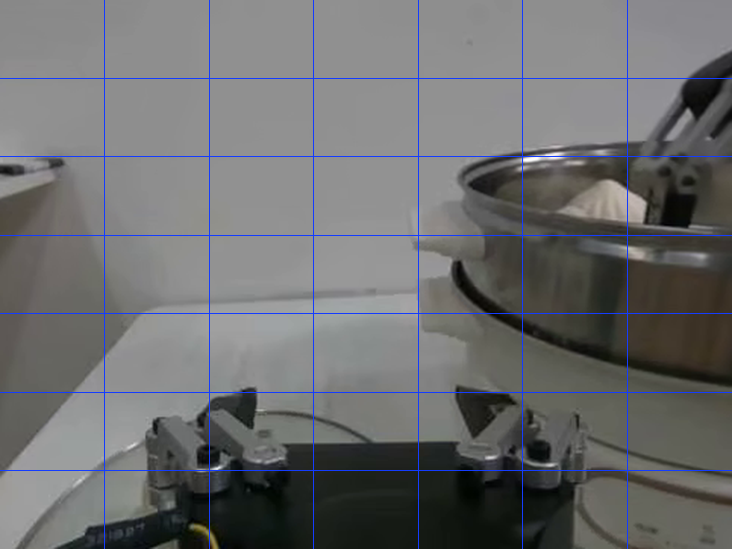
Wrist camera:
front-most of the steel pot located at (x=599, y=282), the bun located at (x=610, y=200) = The steel pot
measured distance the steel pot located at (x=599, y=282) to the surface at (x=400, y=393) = 277 mm
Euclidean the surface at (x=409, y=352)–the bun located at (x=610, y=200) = 257 mm
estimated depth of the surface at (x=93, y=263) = 691 mm
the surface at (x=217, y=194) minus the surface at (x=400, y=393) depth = 174 mm
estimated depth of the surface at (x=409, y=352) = 564 mm
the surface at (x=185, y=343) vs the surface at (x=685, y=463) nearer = The surface at (x=685, y=463)
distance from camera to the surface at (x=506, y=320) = 304 mm
